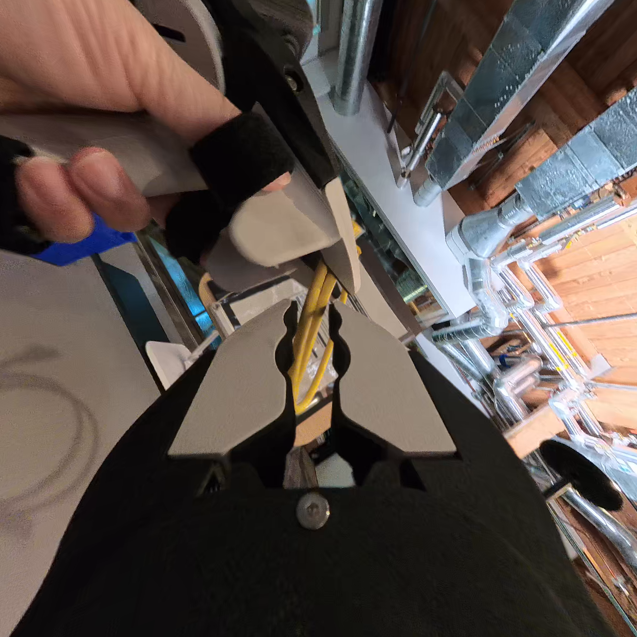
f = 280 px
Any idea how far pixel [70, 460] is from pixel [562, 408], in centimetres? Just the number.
331.9
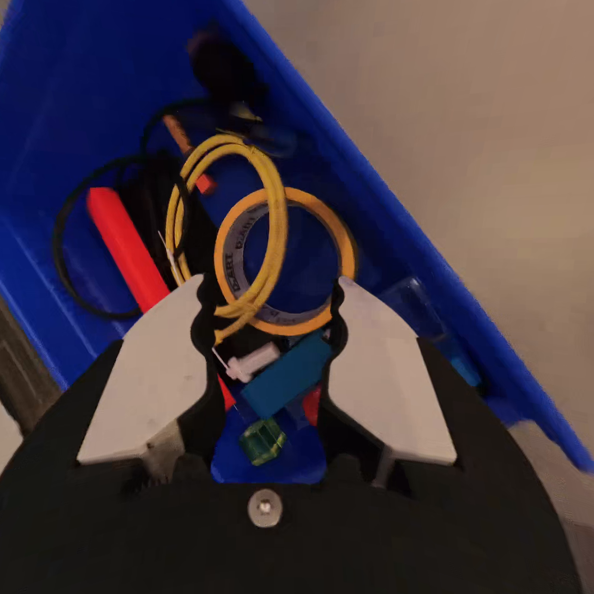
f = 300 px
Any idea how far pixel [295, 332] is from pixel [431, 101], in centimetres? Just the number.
15.4
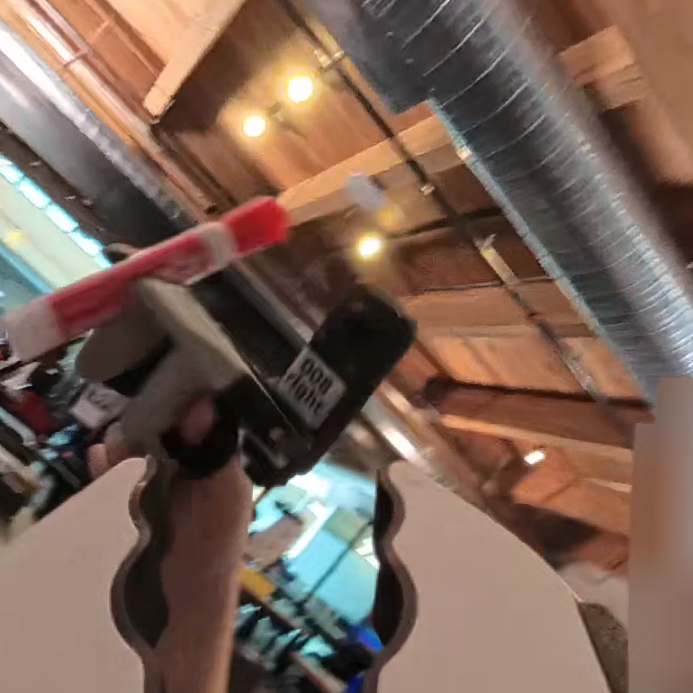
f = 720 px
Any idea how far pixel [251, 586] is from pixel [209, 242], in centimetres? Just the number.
454.7
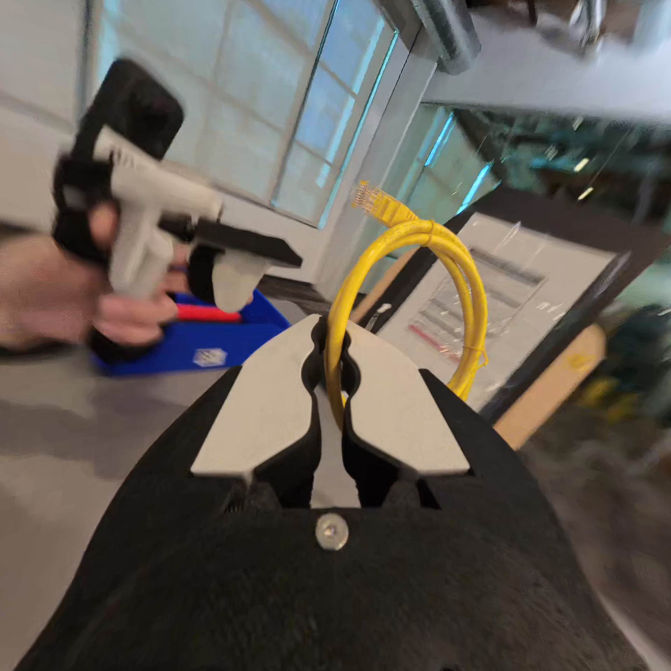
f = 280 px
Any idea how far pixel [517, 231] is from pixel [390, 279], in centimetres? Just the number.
21.3
